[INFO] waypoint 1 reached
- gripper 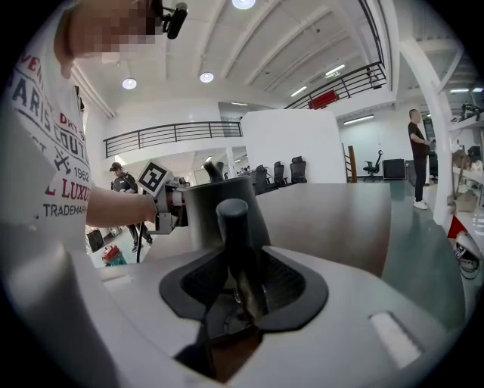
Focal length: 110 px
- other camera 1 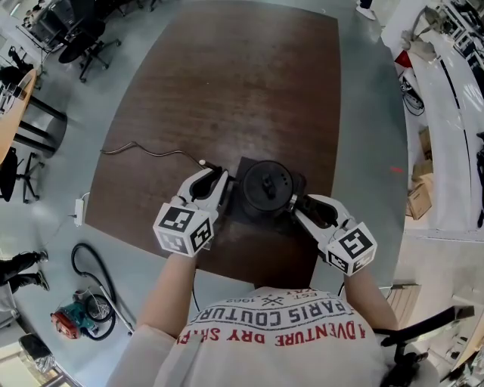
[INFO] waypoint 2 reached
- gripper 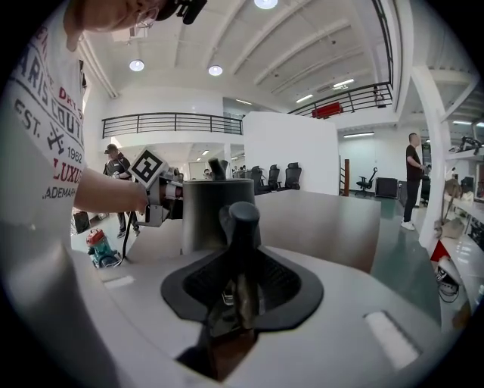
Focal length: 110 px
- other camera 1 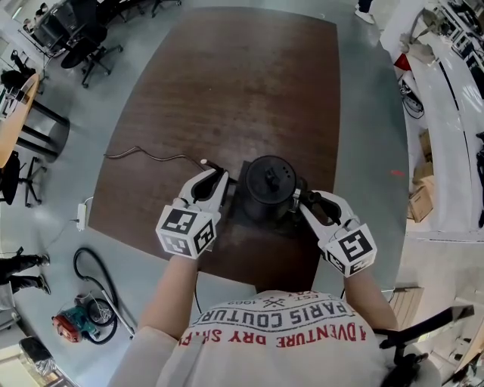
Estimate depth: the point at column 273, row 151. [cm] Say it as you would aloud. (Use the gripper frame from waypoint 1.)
three hundred forty-four centimetres
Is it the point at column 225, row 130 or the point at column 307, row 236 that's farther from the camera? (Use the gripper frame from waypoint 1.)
the point at column 225, row 130
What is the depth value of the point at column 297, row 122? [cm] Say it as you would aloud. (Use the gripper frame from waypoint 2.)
two hundred fifty-six centimetres
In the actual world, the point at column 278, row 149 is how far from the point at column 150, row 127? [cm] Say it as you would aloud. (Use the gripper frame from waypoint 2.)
four hundred forty-two centimetres
